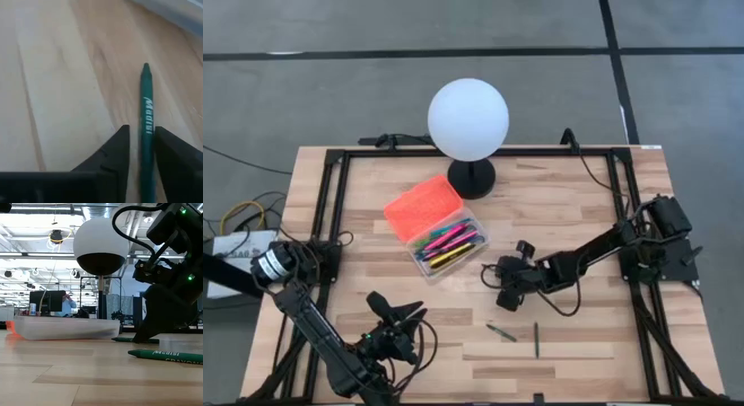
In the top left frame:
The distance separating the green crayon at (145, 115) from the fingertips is 2 centimeters.
